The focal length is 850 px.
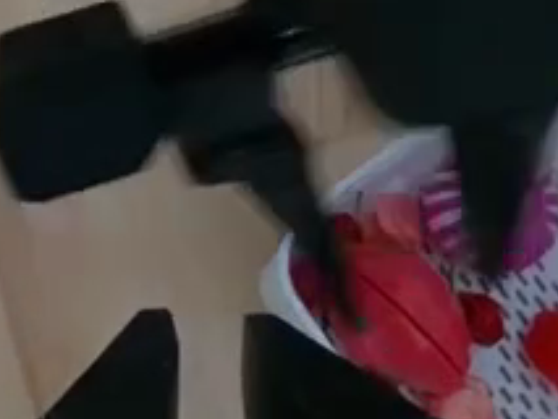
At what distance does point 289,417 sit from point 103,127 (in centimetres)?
11.3

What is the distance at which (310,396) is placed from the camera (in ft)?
0.269

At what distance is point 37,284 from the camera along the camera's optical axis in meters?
0.360

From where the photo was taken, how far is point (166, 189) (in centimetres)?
38.1

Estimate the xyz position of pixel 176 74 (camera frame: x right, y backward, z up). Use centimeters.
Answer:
(-2.4, -19.5, 3.1)

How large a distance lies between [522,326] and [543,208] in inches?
2.23

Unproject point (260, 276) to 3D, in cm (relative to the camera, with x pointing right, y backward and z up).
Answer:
(-1.0, -38.3, -3.0)

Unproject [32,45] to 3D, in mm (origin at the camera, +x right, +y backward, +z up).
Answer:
(-59, -195, 39)

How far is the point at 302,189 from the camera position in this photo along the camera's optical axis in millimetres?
218

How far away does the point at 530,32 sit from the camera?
0.514ft

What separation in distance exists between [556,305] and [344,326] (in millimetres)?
117

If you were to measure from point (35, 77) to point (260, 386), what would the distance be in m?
0.110

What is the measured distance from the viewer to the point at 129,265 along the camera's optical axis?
0.371 metres

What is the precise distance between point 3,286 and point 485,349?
0.704ft

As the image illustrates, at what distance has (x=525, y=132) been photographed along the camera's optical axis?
22.2 centimetres

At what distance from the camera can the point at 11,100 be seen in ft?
0.580

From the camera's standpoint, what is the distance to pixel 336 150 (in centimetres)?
40.3

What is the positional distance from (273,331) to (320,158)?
30.2 cm
